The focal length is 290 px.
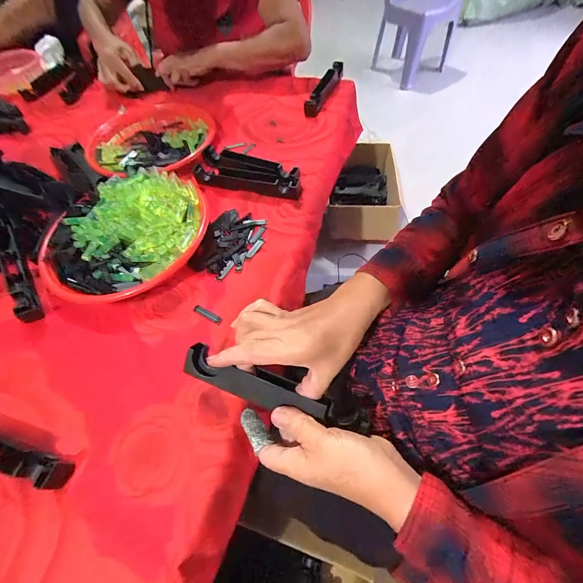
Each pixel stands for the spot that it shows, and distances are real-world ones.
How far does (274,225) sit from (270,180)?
89mm

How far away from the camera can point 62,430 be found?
341mm

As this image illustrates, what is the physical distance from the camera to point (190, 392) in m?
0.349

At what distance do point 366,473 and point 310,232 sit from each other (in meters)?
0.350

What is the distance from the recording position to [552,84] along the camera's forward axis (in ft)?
0.657

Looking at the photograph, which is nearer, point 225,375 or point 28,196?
point 225,375

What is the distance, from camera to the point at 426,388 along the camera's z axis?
280 mm

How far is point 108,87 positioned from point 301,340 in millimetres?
743

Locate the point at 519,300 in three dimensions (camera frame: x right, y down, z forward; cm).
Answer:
(16.3, 0.7, 21.1)

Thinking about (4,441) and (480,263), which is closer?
(480,263)

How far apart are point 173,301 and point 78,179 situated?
31.5 centimetres

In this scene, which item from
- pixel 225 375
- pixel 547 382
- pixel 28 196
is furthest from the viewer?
pixel 28 196

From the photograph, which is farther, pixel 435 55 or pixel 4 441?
pixel 435 55

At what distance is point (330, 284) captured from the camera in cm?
89.4

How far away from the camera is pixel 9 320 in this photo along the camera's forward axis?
409 mm

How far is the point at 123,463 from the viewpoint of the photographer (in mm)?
317

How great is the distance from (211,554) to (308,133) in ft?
2.268

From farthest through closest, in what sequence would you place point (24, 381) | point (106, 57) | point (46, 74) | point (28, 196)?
point (46, 74) > point (106, 57) > point (28, 196) > point (24, 381)

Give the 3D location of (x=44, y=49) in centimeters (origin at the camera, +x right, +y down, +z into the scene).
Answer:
(-63.5, -62.4, 75.9)

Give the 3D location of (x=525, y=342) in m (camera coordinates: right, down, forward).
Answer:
(0.160, 0.035, 0.201)

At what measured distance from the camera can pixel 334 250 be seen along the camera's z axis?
1029 millimetres

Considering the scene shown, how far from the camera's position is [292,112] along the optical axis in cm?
66.9

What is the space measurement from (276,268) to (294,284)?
3.6 centimetres
